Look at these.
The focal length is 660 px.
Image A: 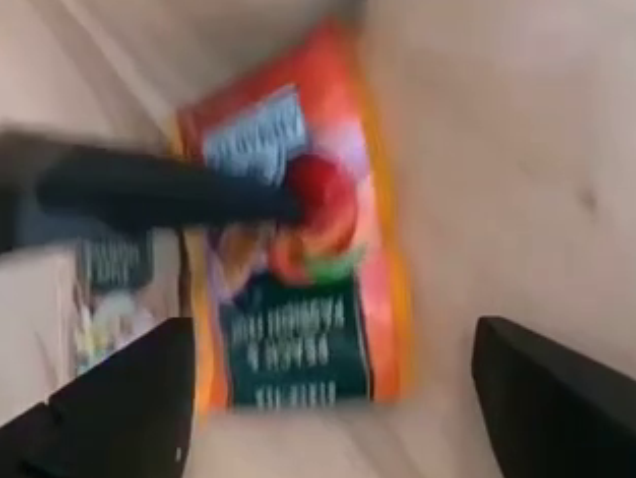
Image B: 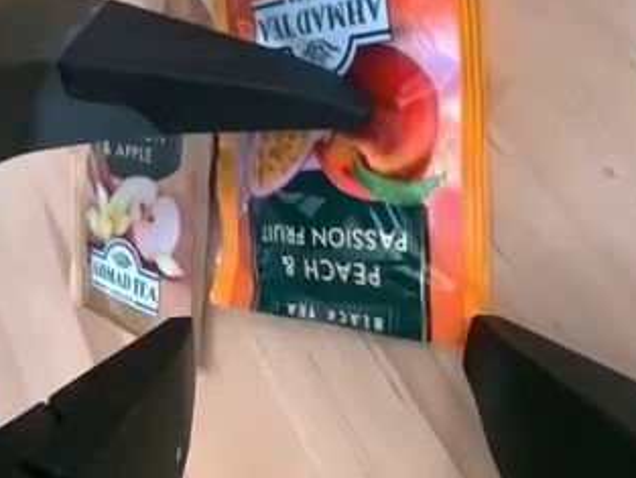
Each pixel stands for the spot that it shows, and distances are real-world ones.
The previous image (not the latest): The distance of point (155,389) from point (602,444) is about 5cm.
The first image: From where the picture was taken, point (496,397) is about 10cm away.
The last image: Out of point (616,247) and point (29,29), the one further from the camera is point (29,29).
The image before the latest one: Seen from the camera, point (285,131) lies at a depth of 15cm.
